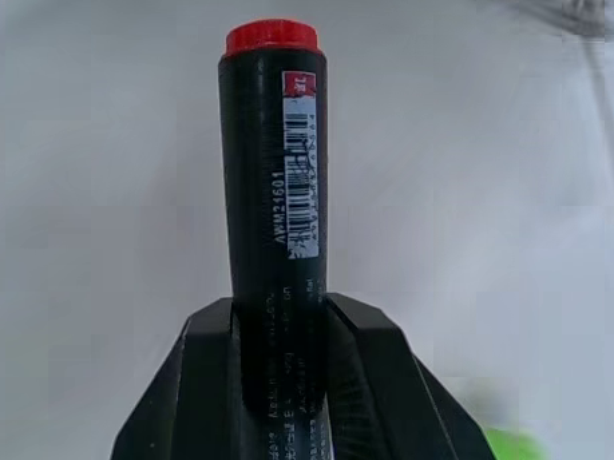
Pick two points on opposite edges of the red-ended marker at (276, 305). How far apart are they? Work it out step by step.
True size ≈ 1.5 cm
Endpoints: (235, 306), (323, 305)
Apparent size = √((323 − 235)² + (306 − 305)²) = 88 px
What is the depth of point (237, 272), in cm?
9.0
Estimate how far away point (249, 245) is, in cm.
8.7
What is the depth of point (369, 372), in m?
0.07
